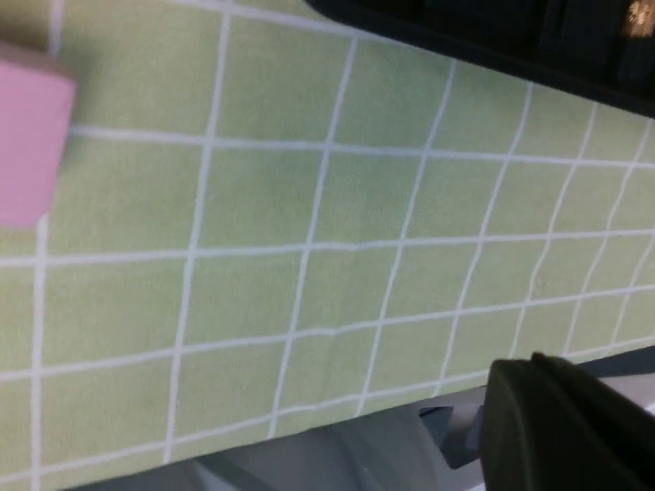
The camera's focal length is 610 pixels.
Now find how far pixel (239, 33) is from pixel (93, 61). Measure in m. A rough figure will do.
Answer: 0.05
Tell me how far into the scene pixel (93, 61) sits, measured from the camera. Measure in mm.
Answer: 173
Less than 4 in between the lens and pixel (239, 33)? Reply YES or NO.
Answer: NO
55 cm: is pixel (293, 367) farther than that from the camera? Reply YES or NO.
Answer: NO
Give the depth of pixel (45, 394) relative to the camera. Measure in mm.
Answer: 206
